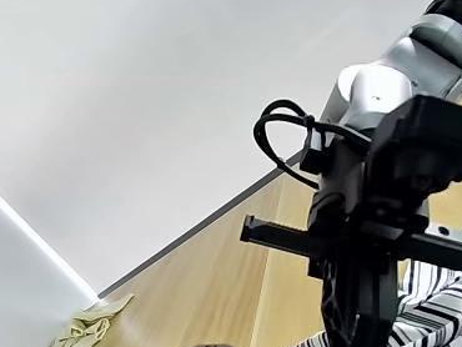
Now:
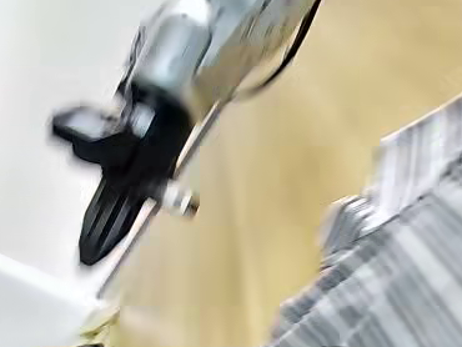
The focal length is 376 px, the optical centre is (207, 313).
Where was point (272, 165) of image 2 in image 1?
hidden
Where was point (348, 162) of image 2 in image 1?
hidden
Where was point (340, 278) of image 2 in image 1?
moved
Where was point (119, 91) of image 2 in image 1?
moved
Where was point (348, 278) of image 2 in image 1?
moved
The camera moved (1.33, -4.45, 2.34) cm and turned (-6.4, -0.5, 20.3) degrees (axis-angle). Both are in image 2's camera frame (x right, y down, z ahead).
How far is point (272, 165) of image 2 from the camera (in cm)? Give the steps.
Same point in image 1: hidden, so can't triangulate
Depth: about 46.5 cm
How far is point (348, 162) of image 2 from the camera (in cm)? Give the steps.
Same point in image 1: hidden, so can't triangulate
Depth: about 33.8 cm
